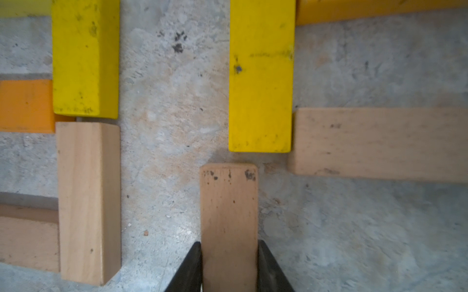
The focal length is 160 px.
> Forward distance along the gripper's axis, fingertips to the top bar at column 380, row 10? Report lengths in mm. Roughly is fine.
roughly 36 mm
> What planar move lines the claw up with the tan block at column 228, row 202, no forward motion? Report lengths in mm. Roughly is fine.
left 0 mm, up 33 mm
> Could you tell me the side and height adjustment to line the gripper up with the top bar at column 380, row 10? Report lengths in mm. Roughly is fine.
right 71 mm, up 110 mm
> how far away is the tan block at column 228, row 202 from the camera in this shot
Report lengths in mm. Roughly is fine.
roughly 80 mm
